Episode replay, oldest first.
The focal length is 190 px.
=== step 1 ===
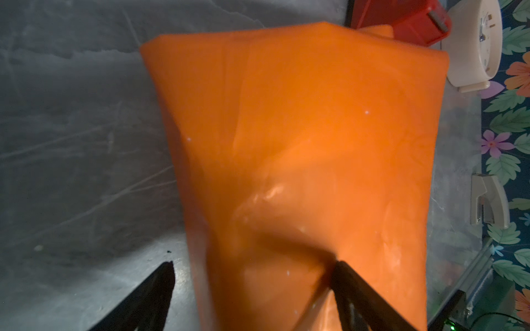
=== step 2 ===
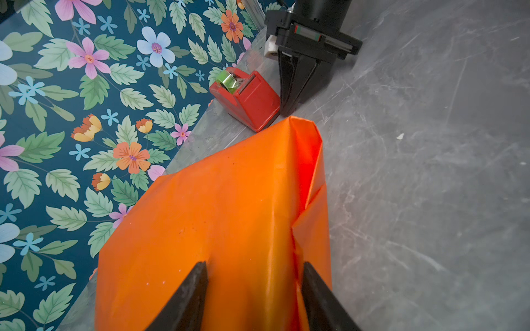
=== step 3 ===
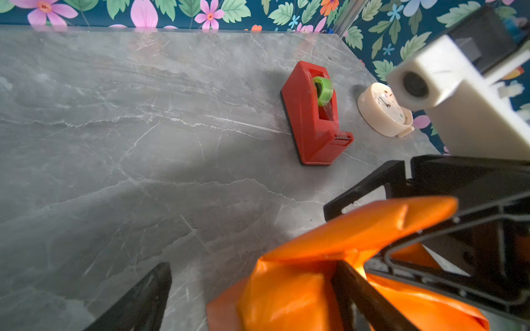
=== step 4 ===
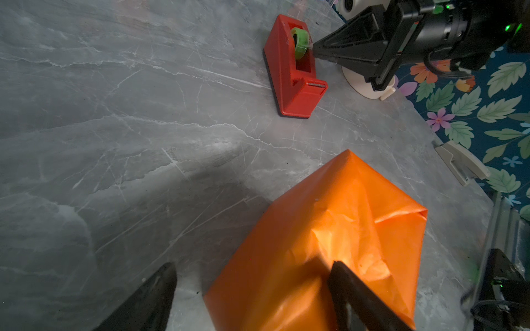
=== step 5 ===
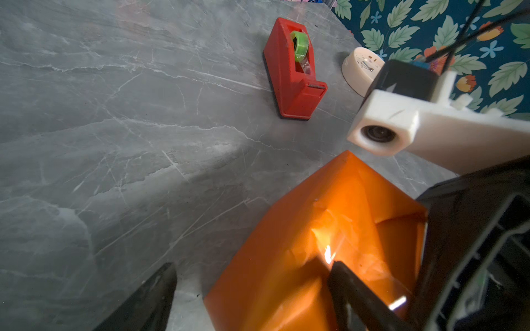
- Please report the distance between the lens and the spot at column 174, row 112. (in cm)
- 24.9 cm.
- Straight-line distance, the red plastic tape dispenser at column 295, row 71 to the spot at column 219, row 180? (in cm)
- 19.9 cm.
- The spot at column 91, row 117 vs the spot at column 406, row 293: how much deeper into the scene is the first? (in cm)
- 10.9 cm.
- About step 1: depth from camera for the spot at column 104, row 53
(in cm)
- 9.5 cm.
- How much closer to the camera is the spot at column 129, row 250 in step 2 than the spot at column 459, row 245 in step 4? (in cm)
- 19.1 cm.
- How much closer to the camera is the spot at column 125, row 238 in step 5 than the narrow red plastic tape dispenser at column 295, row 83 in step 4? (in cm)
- 11.0 cm.
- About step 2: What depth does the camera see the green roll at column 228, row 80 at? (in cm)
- 30.4 cm.
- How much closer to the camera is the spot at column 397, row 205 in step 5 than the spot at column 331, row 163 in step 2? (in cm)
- 4.9 cm.
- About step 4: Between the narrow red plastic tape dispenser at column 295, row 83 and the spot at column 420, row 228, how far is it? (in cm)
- 23.7 cm.
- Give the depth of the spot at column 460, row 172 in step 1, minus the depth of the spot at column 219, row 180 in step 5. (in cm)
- 8.0 cm.
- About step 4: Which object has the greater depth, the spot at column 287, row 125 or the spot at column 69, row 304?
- The spot at column 287, row 125.
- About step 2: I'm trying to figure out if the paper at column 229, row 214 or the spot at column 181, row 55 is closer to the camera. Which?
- The paper at column 229, row 214.
